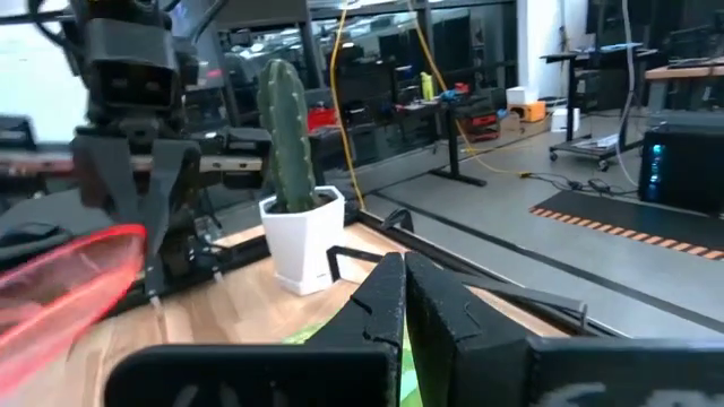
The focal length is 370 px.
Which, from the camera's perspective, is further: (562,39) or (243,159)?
(562,39)

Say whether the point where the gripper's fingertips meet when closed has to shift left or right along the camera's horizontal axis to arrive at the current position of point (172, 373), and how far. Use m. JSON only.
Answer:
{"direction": "left", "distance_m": 0.030}

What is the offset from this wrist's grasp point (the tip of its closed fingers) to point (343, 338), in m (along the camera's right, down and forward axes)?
(-0.015, 0.003, -0.050)

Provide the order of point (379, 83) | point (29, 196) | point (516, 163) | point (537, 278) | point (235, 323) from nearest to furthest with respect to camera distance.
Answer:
point (29, 196), point (235, 323), point (537, 278), point (379, 83), point (516, 163)

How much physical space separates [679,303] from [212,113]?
11.184 ft

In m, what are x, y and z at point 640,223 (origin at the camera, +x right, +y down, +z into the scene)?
(1.765, 0.125, 2.381)

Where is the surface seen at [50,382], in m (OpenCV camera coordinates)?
(-0.432, 0.242, 0.498)

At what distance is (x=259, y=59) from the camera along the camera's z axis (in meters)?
3.676

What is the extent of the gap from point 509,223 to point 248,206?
2.436 meters

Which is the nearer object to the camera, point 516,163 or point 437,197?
point 437,197

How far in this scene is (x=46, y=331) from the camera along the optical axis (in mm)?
153

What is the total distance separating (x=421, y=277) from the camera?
8.6cm

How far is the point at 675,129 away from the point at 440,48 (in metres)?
3.188

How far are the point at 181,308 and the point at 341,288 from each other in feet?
0.905

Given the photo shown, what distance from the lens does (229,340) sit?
0.522 metres

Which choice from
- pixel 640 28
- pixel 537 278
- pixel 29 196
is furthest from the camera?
pixel 640 28

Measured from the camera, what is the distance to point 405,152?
4.997 meters

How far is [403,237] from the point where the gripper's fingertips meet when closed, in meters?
0.616

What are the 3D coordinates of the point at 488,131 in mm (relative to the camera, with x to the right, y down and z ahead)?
(1630, -991, 5055)

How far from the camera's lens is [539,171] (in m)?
3.578

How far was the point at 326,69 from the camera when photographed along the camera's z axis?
148.71 inches

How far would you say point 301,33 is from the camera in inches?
149.77

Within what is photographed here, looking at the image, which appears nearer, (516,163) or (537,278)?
(537,278)

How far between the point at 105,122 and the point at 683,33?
3688 mm

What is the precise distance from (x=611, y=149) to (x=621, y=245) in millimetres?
1597

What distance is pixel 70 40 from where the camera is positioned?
0.876 feet

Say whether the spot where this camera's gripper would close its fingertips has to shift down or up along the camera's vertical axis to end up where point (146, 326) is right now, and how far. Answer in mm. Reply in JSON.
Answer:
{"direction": "down", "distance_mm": 178}
